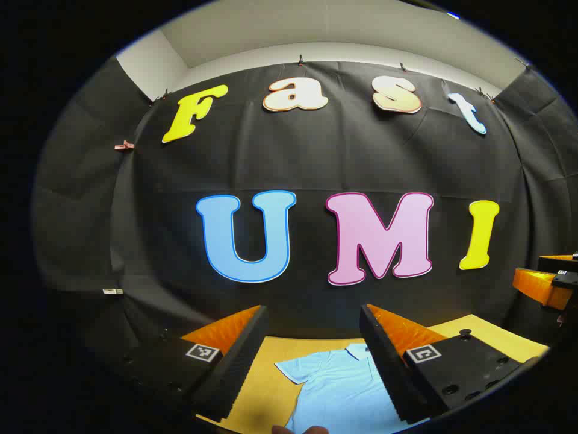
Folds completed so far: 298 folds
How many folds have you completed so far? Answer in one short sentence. I have completed 298 folds so far.
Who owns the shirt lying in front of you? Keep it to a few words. Can't tell from the photo.
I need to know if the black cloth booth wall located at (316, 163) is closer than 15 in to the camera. Nope.
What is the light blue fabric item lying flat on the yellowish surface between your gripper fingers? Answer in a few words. A short-sleeved collared shirt.
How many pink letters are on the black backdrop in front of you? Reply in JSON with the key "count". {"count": 1}
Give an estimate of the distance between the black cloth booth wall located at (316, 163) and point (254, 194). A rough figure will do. 9 in.
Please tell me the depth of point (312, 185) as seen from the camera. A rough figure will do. 22 in.
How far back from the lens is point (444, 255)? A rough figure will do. 19 in.
